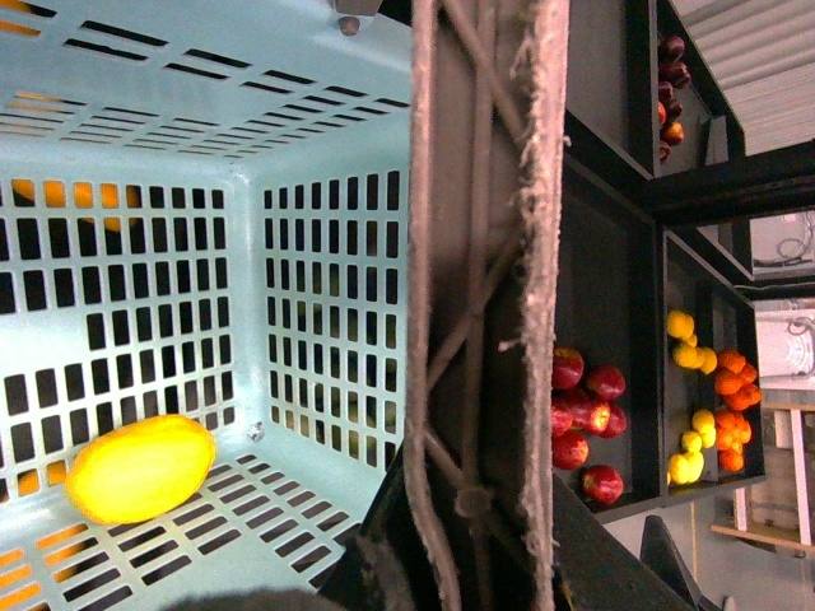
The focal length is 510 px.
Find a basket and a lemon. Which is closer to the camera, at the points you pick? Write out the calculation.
Basket: pixel (320, 317), depth ~ 32.7 cm
Lemon: pixel (141, 470), depth ~ 28.7 cm
Depths: 28.7 < 32.7
Closer: lemon
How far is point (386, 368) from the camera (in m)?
0.299
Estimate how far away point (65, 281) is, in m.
0.285
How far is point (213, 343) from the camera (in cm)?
35.2
